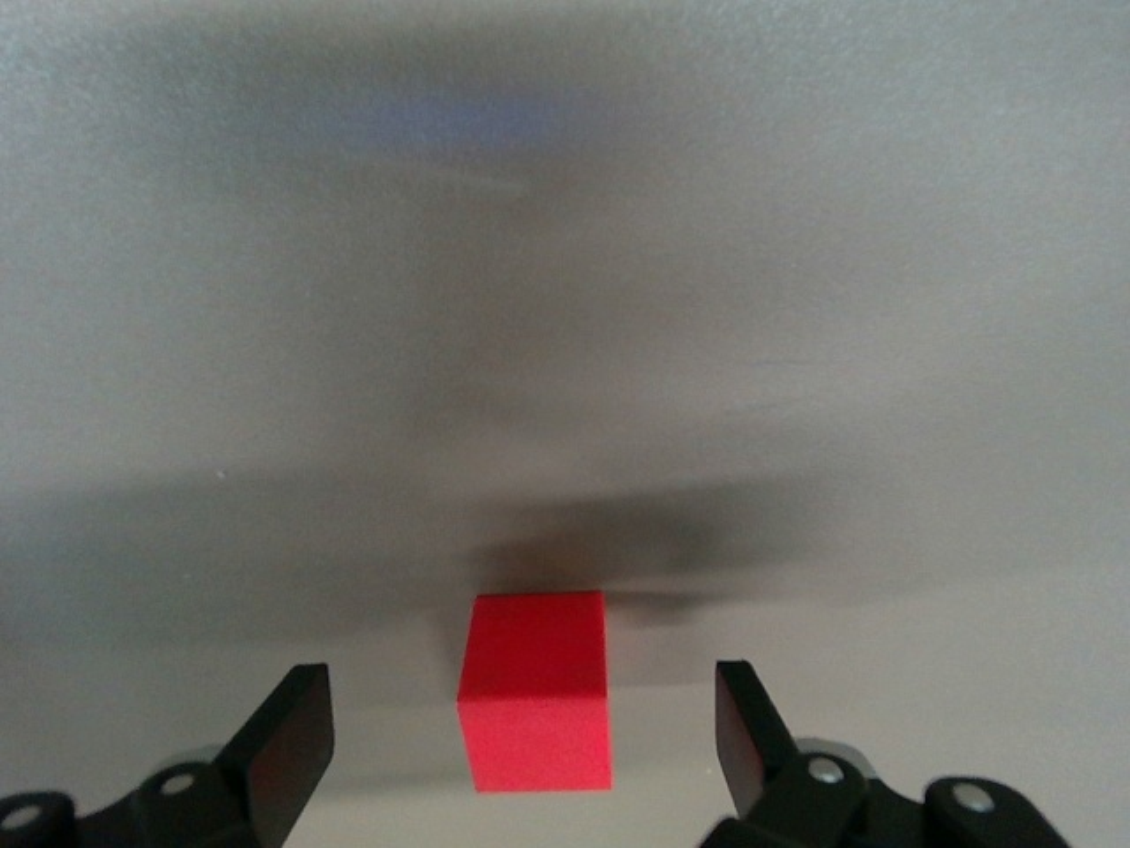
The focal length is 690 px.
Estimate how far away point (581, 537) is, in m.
0.17
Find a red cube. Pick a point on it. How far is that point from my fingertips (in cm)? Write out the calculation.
Where the fingertips would meet: pixel (523, 675), depth ≈ 16.4 cm
Red cube: pixel (535, 663), depth ≈ 16.6 cm
Ahead = object depth − fingertip depth = 16.6 − 16.4 = 0.2 cm
Right of the fingertips ≈ 0.3 cm
Down from the fingertips ≈ -0.2 cm
Distance = √(ahead² + right² + down²) = √(0.2² + 0.3² + (-0.2)²) = 0.4 cm
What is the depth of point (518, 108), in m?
0.12
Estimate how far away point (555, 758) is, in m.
0.17
